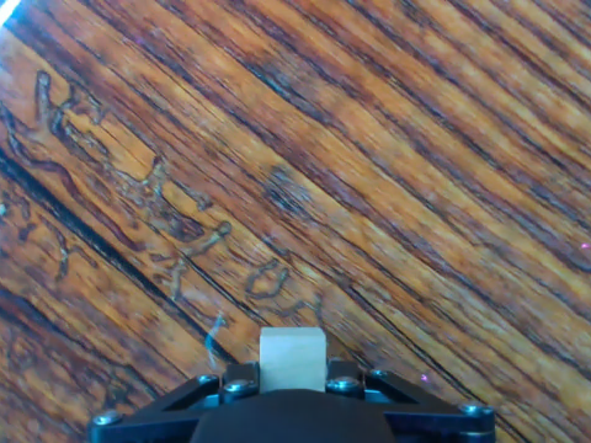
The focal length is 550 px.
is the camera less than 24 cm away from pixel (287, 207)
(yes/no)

No

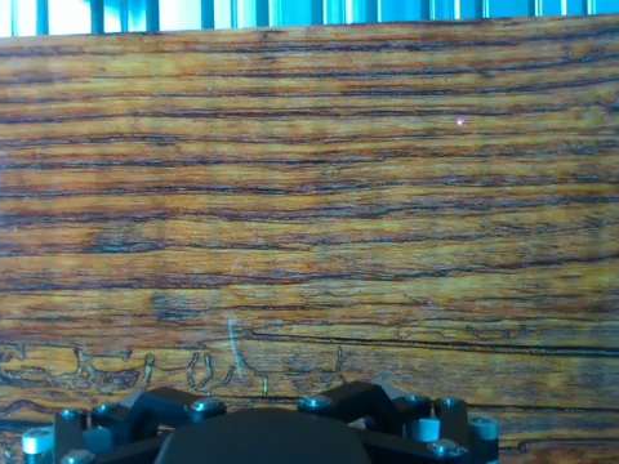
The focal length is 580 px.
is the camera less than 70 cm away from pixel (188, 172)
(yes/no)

Yes

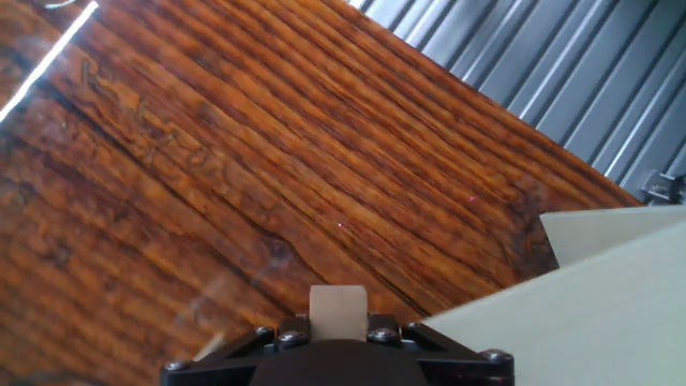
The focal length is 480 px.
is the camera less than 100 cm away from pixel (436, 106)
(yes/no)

Yes

